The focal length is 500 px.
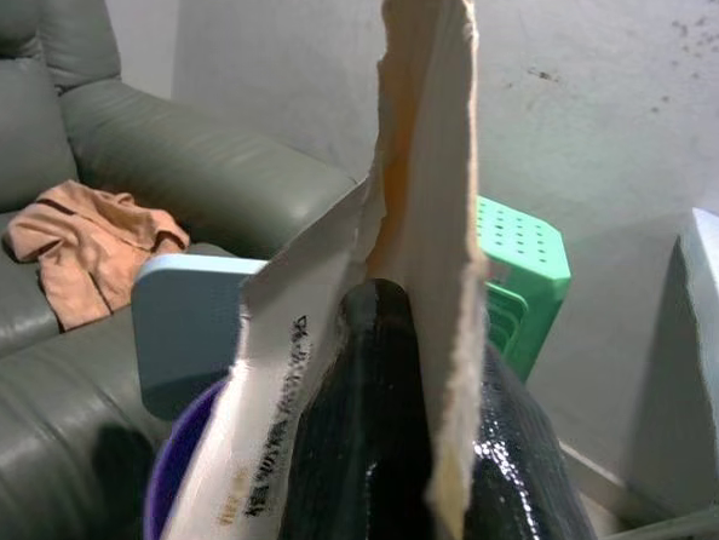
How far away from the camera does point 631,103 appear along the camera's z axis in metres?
0.906

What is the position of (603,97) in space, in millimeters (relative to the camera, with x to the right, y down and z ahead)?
(467, -330, 923)

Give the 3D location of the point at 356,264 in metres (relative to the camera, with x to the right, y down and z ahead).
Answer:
(-0.001, -0.001, 0.135)

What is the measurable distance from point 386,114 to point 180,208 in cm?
79.5

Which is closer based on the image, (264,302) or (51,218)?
(264,302)

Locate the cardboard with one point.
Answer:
(414, 217)

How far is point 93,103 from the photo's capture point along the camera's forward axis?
91.2 cm

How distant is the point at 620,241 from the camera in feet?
3.249

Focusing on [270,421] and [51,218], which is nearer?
[270,421]

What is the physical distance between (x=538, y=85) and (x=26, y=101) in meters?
0.936

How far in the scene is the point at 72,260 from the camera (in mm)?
725

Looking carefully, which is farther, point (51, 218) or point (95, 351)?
point (51, 218)

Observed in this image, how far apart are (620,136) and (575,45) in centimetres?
19.3

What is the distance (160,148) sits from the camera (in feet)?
2.844

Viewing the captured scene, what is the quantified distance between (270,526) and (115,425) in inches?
20.29

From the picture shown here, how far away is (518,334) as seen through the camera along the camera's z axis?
2.703ft

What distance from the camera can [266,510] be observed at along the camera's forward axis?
10.5cm

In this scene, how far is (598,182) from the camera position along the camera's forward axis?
3.199 feet
